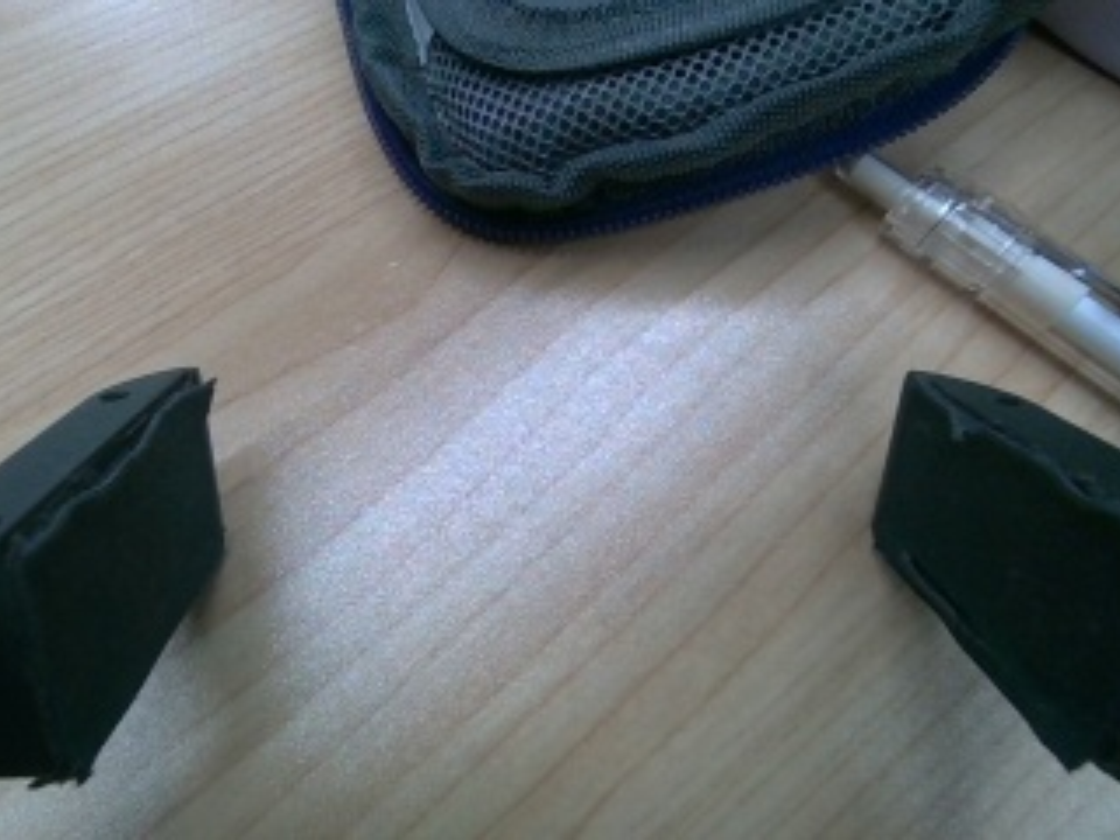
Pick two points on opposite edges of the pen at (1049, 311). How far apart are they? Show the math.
True size ≈ 1.3 cm
Edges: (1030, 338), (1083, 264)
Size in pixels = sqrt((1083 - 1030)^2 + (338 - 264)^2) = 91 px
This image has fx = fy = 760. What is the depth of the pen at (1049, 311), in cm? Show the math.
Distance from the camera = focal length * true size / size in pixels = 760 * 1.3 / 91 = 10.9 cm
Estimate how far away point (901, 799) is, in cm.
8.7
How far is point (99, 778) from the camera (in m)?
0.087
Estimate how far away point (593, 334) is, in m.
0.111
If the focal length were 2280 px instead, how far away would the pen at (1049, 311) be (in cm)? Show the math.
Distance from the camera = focal length * true size / size in pixels = 2280 * 1.3 / 91 = 32.6 cm
